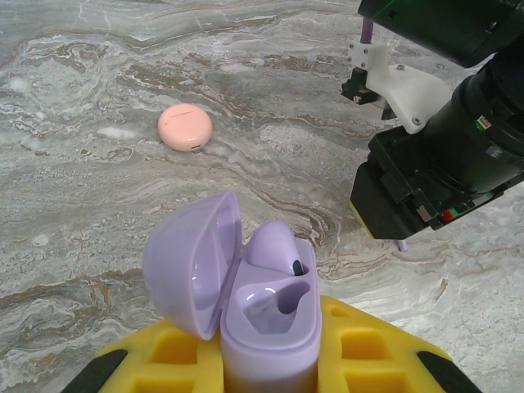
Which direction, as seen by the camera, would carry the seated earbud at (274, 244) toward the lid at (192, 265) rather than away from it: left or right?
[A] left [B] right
[A] left
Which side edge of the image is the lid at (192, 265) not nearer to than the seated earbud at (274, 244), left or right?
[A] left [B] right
[B] right
